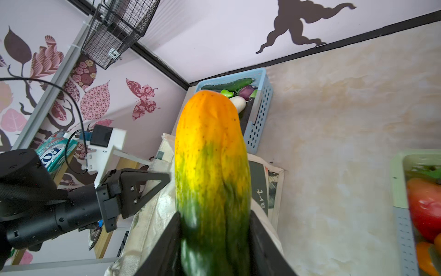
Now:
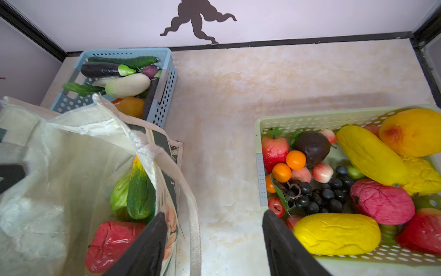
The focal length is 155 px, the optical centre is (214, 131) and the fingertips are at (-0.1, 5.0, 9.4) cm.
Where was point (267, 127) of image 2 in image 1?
[422, 164]
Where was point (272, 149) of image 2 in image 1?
[434, 203]
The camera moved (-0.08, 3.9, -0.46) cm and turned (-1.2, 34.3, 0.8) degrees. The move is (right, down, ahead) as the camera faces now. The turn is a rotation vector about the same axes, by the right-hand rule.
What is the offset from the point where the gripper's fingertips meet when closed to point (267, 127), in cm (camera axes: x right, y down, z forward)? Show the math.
In image 1: (422, 164)
Lens distortion: small, but non-square pixels can throw off triangulation
Depth: about 30.4 cm
Right of the camera = (x - centre x) * depth / focal length = (267 - 214) * 30.4 / 155 = 10.4 cm
Down from the camera = (y - centre y) * depth / focal length = (127 - 131) * 30.4 / 155 = -0.8 cm
From the fingertips = (right, down, depth) - fingertips = (10.4, -0.8, 30.4) - (-0.1, 5.0, 9.4) = (10.5, -5.8, 21.0) cm
Between the fingers? no
